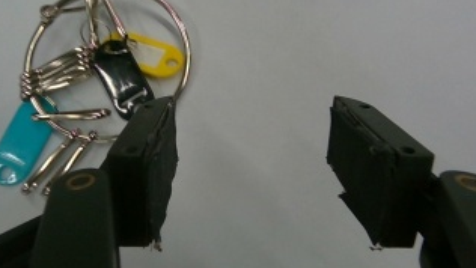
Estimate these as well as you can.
Query: Would a coin placed midway between the teal tag at pixel column 23, row 142 and the yellow tag at pixel column 158, row 56 be on the right of the yellow tag at pixel column 158, row 56 in the photo? Format: JSON
Result: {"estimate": "no"}
Query: With the origin at the teal tag at pixel column 23, row 142 and x increasing to the right in the image, is the yellow tag at pixel column 158, row 56's x coordinate negative or positive? Format: JSON
Result: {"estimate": "positive"}
